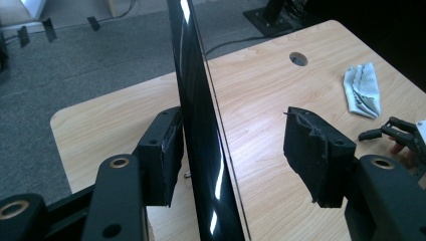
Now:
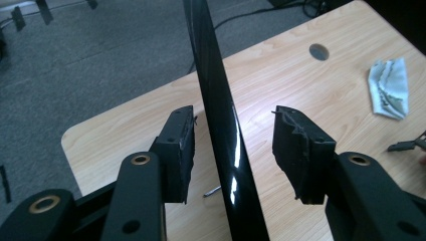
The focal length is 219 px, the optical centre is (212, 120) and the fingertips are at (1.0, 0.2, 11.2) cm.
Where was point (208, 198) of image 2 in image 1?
[188, 179]
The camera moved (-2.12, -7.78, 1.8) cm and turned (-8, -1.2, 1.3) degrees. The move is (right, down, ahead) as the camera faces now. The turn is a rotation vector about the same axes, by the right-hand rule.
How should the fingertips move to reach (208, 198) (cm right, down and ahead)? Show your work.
Match in image 1: (188, 179)
Lens distortion: small
With the camera's turn undone = (188, 179) rotated by (8, 1.2, -1.3) degrees = (194, 148)
Disparity in y = 148 - 198 = -50 px
Pixels from centre = 148 - 120 = 28 px
Depth = (focal length * move down - pixels from centre * move ahead) / disparity = (219 * (-7.78) - 28 * 1.8) / (-50) = (-1703.82 - 50.4) / (-50) = -1754.22 / (-50) = 35.1 cm
Right of the camera = (x - centre x) * depth / focal length = (208 - 212) * 35.1 / 219 = -0.6 cm
Down from the camera = (y - centre y) * depth / focal length = (198 - 120) * 35.1 / 219 = 12.5 cm
Offset = (right, down, depth) - fingertips = (-0.6, 12.5, 35.1) - (1.0, 0.2, 11.2) = (-1.6, 12.3, 23.9) cm
Between the fingers? no
